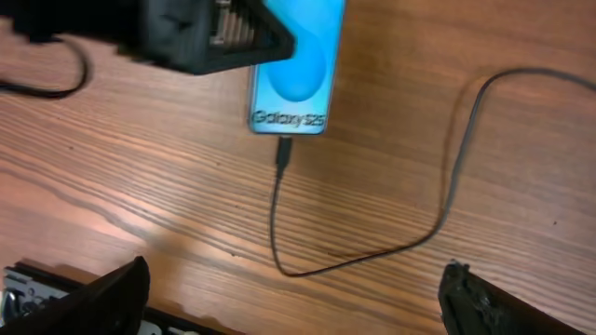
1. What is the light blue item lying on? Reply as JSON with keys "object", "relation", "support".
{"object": "light blue item", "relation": "on", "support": "wooden surface"}
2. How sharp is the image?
The image is somewhat soft and blurry, especially on the black parts near the edges.
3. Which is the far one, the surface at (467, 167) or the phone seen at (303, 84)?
The surface at (467, 167).
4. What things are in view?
A light blue phone-like item, black cables, black gripper parts and a dark patterned object are in view on a wooden surface.
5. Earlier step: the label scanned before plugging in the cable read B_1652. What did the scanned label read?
B_1652
